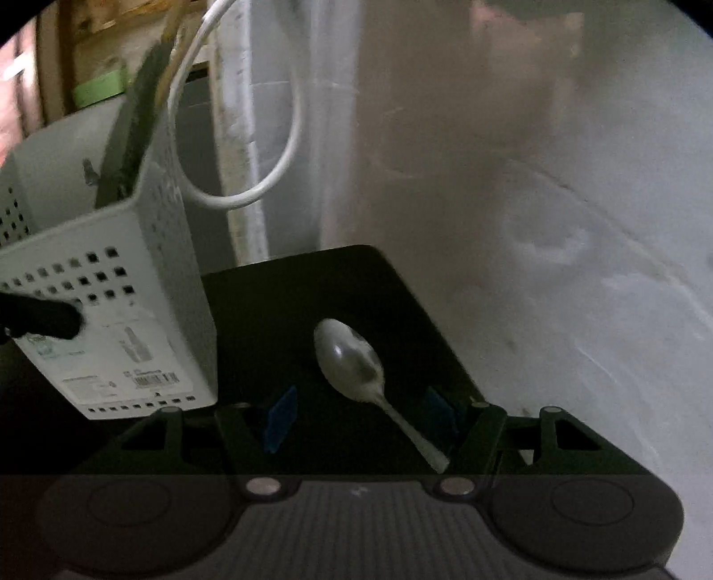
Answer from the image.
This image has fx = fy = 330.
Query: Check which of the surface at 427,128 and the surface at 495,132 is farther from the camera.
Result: It would be the surface at 427,128.
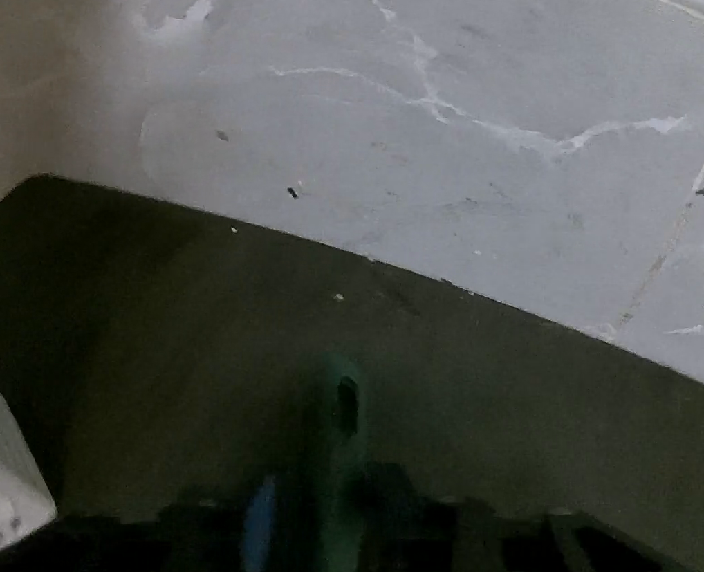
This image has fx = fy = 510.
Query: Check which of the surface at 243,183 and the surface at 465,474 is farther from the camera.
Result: It would be the surface at 243,183.
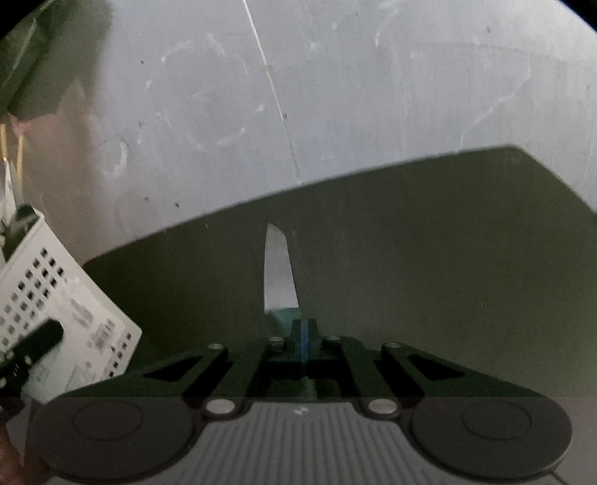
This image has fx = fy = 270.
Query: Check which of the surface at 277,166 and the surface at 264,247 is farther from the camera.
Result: It would be the surface at 277,166.
